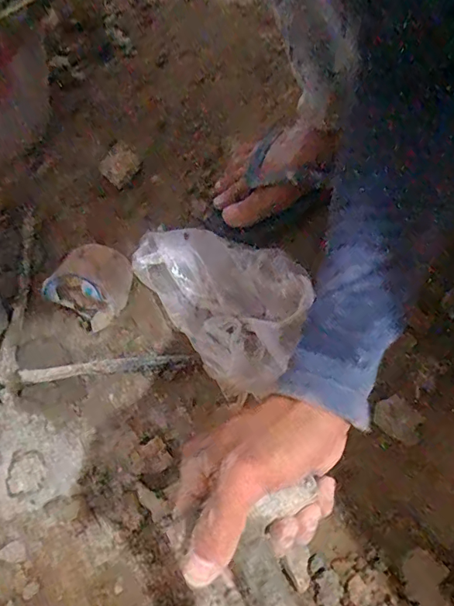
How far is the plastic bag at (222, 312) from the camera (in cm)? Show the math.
Edges: (131, 259), (302, 326)
Real span ≈ 20.0 cm
Span in pixels = √((302 - 131)² + (326 - 259)²) = 184 px
Focal length ≈ 480 px
Depth = focal length · real span / span in pixels = 480 · 20.0 / 184 = 52.2 cm
